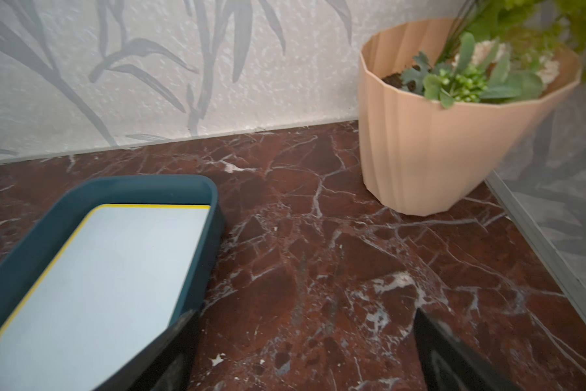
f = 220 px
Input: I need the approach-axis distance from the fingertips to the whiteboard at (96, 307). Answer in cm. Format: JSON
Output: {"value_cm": 11.9}
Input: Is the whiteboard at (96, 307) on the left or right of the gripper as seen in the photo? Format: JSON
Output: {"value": "left"}
